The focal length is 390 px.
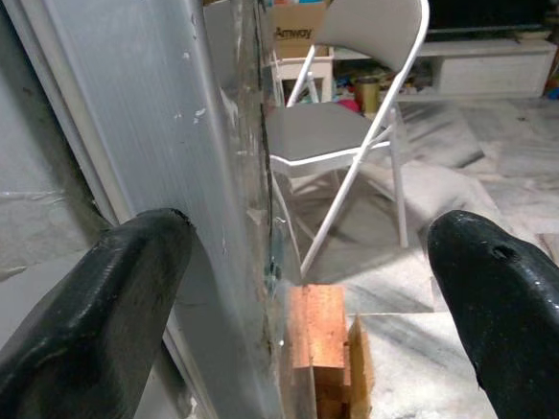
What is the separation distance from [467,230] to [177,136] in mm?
68

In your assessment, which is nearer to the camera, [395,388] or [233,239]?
[233,239]

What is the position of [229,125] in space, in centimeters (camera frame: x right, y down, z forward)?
(-1.2, -2.0, 9.3)

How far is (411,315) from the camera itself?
102.7cm

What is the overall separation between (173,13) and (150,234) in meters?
0.044

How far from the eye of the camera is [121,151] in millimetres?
91

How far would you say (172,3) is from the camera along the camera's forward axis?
3.02 inches

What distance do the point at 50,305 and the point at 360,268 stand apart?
1.163 meters

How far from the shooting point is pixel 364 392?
0.816 meters

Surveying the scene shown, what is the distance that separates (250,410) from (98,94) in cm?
12.0

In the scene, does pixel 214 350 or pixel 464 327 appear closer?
pixel 464 327

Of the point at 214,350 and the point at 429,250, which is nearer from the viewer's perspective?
the point at 429,250

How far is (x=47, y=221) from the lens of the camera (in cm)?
9.9

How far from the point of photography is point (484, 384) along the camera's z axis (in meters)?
0.076

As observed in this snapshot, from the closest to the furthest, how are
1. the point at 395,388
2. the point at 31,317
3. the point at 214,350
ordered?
the point at 31,317 → the point at 214,350 → the point at 395,388

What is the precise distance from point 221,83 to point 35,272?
71 mm

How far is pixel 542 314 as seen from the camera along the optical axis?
0.061m

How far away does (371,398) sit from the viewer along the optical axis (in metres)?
0.865

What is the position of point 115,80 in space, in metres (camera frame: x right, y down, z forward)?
(-0.035, -0.028, 0.083)

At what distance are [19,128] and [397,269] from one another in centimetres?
116.8

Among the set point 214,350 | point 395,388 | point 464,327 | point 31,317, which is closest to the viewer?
point 31,317

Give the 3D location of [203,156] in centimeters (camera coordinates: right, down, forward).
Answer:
(-1.8, -1.2, 9.1)

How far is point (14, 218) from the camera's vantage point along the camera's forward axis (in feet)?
0.320
